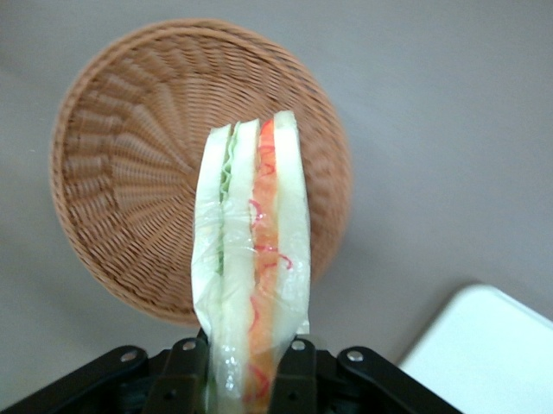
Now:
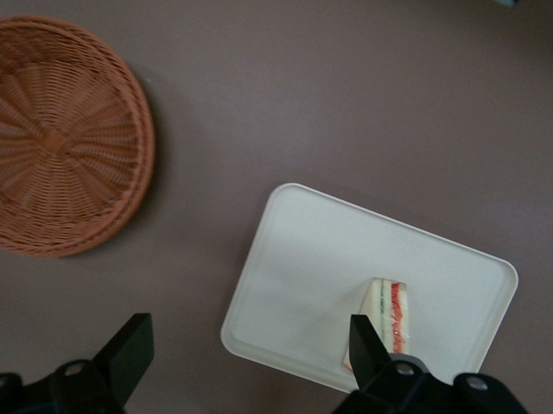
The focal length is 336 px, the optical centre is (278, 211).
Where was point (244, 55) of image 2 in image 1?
[472, 109]
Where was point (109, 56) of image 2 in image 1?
[314, 94]
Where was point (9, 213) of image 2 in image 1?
[133, 254]
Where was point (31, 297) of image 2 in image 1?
[137, 344]
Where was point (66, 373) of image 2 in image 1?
on the gripper
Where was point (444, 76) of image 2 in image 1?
out of view
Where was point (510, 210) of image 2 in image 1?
out of view
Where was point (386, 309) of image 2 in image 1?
out of view
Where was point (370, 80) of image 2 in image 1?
out of view
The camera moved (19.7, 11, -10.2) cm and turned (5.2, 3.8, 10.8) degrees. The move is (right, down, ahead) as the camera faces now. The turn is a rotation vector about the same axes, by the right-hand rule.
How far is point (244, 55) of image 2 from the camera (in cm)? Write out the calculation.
In image 1: (472, 109)
Lens distortion: small
Without the rotation = (472, 109) rotated by (-5.2, -3.8, -10.8) degrees = (421, 114)
Disparity in x = 421 - 244 = 177 px
Pixels from centre = 421 - 278 = 143 px
Depth = (focal length · move right - pixels from centre · move ahead) / disparity = (336 · 19.7 - 143 · (-10.2)) / 177 = (6619.2 - (-1458.6)) / 177 = 8077.8 / 177 = 45.6 cm
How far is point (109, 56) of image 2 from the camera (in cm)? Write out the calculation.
In image 1: (314, 94)
Lens distortion: small
Without the rotation = (314, 94) rotated by (-5.2, -3.8, -10.8) degrees = (272, 125)
Disparity in x = 272 - 109 = 163 px
Pixels from centre = 272 - 278 = -6 px
Depth = (focal length · move right - pixels from centre · move ahead) / disparity = (336 · 19.7 - (-6) · (-10.2)) / 163 = (6619.2 - 61.2) / 163 = 6558 / 163 = 40.2 cm
